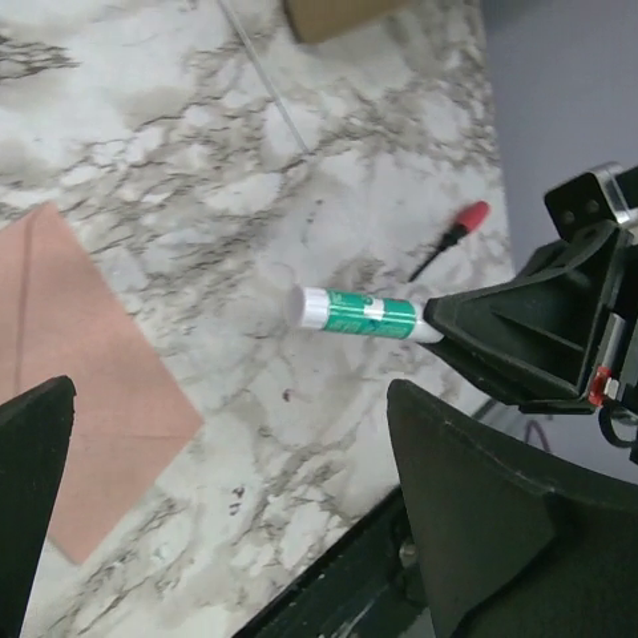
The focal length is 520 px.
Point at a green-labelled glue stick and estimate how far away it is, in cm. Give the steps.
Location: (317, 309)
Edge pixels: (362, 334), (366, 295)
Size in pixels = sqrt((366 - 362)**2 + (334 - 295)**2) = 39 px
Physical size ~ 1.8 cm
Distance = focal length * physical size / size in pixels = 520 * 1.8 / 39 = 24.0 cm
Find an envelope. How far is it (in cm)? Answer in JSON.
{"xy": [20, 313], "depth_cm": 26.2}
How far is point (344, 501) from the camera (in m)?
0.44
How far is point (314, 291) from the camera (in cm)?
23.1
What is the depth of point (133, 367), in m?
0.31
